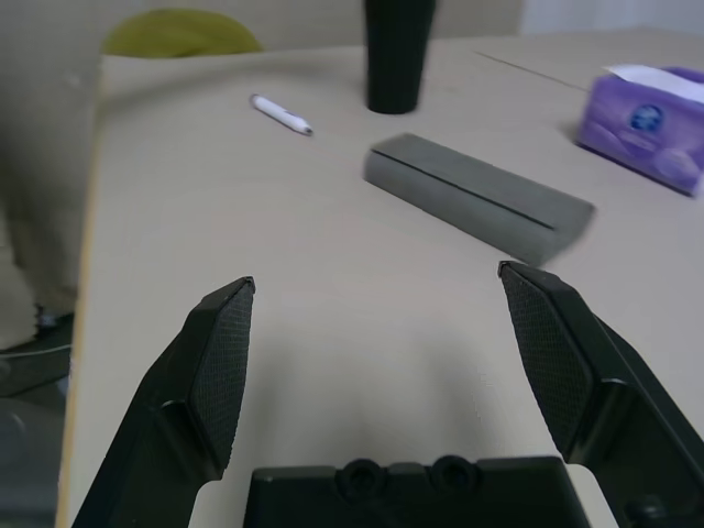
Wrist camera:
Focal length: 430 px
Relative to the camera, is the spot at pixel (363, 285) nearer than the spot at pixel (340, 200)?
Options: Yes | No
-> Yes
Depth to the spot at pixel (520, 80), please.
Options: 27 centimetres | 90 centimetres | 61 centimetres | 41 centimetres
-> 61 centimetres
The spot at pixel (563, 17) or the spot at pixel (486, 406): which one is nearer the camera?
Options: the spot at pixel (563, 17) | the spot at pixel (486, 406)
-> the spot at pixel (486, 406)
Estimate how far from the lens the spot at pixel (138, 90) is.
Options: 54 centimetres | 78 centimetres
-> 54 centimetres
